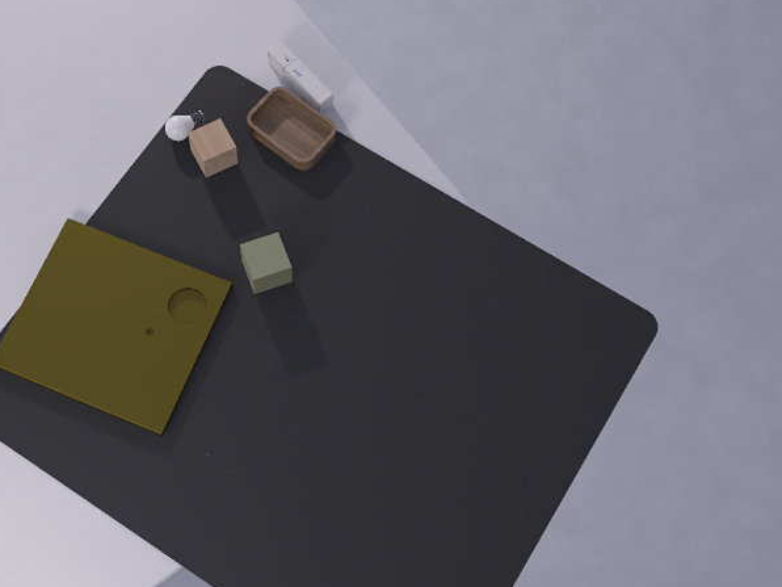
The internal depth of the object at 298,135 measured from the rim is 1.3 centimeters.
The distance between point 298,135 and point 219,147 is 8.4 centimeters.
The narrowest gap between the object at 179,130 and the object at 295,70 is 9.0 centimeters.
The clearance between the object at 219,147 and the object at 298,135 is 2.4 centimeters.
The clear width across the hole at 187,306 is 3.5 centimeters.
